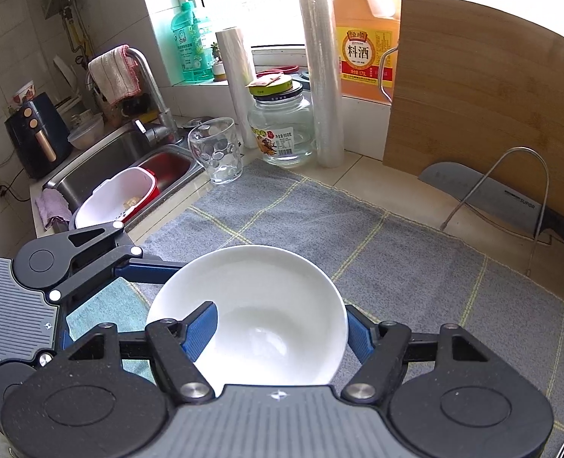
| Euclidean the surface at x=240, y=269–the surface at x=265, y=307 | 1 inch. |
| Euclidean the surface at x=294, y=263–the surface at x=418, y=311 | 8 inches. |
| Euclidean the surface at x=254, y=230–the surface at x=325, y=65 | 10 inches. |
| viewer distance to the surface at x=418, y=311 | 10 inches. |
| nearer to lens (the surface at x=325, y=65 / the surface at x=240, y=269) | The surface at x=240, y=269. |
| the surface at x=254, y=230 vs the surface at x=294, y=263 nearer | The surface at x=294, y=263. |
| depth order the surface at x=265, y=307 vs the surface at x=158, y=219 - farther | The surface at x=158, y=219. |
